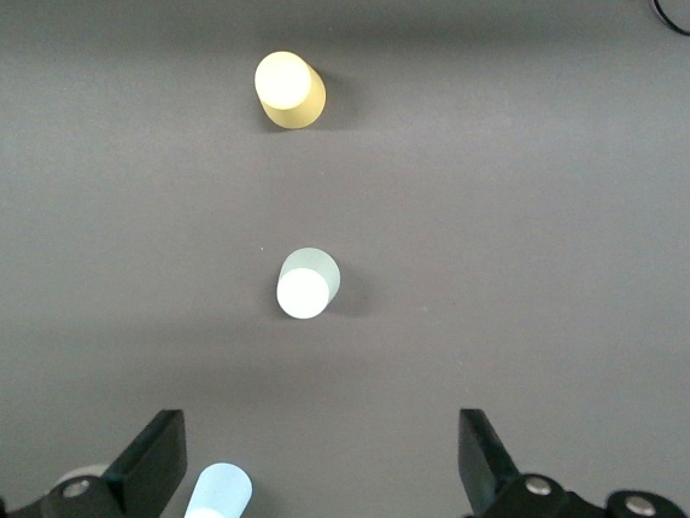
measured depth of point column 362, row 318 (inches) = 23.4
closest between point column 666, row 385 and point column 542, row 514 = point column 542, row 514
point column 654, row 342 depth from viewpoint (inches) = 23.2
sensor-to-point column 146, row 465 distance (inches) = 4.8
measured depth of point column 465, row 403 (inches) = 24.0
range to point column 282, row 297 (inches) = 18.9
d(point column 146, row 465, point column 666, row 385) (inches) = 26.6
